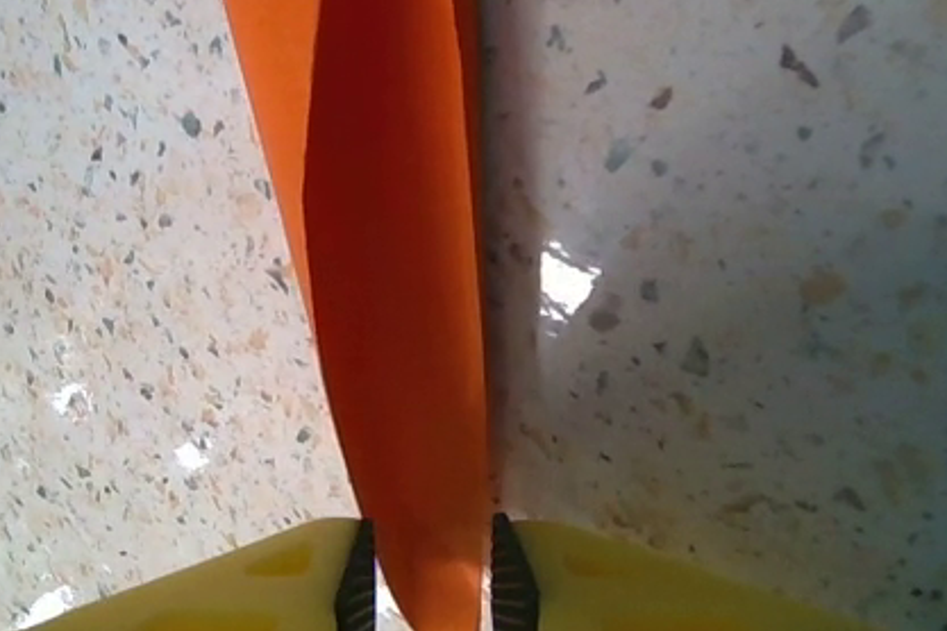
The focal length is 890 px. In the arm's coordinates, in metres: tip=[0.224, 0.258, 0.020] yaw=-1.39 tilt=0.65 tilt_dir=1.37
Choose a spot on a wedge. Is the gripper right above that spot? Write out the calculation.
Wedge: pixel (373, 132)
Spot straight below the gripper: (479, 523)
Gap right in the picture ≈ -0.010 m
Gap up in the picture ≈ 0.044 m
Picture right, in the arm's axes = (cos(yaw), sin(yaw)) = (cos(-1.39), sin(-1.39)) = (0.180, -0.984)
Picture up, in the arm's axes = (-sin(yaw), cos(yaw)) = (0.984, 0.180)
Move = gap right × picture right + gap up × picture up = -0.010 × (0.180, -0.984) + 0.044 × (0.984, 0.180) = (0.041, 0.018) m
Goal = tip + move = (0.224, 0.258) + (0.041, 0.018) = (0.265, 0.276) m
Distance to move = √(0.041² + 0.018²) = 0.045 m
Lined up (within 0.02 m)? 0.045 ≥ 0.02, so no
